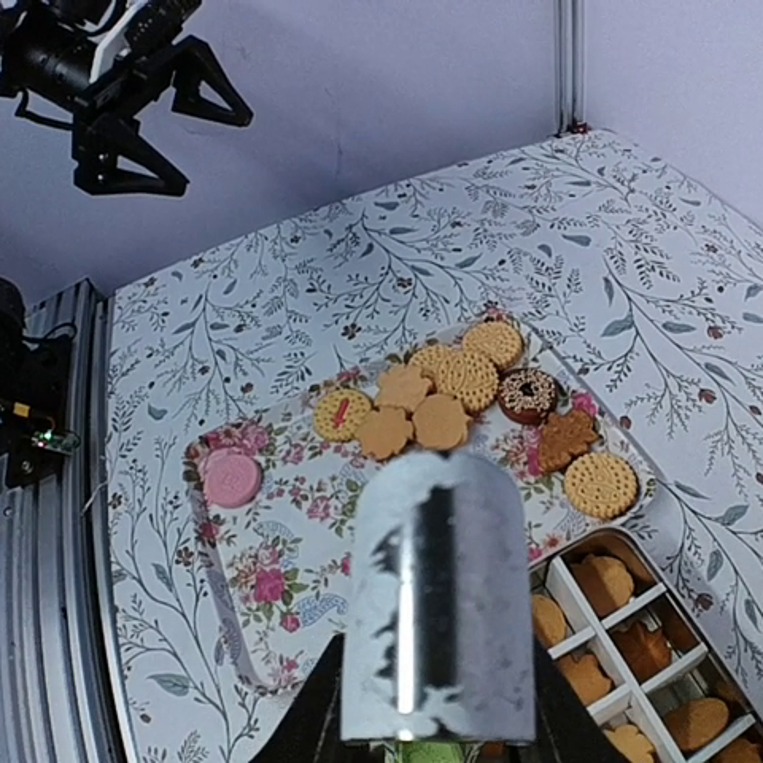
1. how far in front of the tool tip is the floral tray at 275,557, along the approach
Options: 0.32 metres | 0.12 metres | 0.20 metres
0.20 metres
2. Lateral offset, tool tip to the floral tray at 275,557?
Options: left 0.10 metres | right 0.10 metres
left 0.10 metres
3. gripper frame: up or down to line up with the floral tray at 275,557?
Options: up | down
down
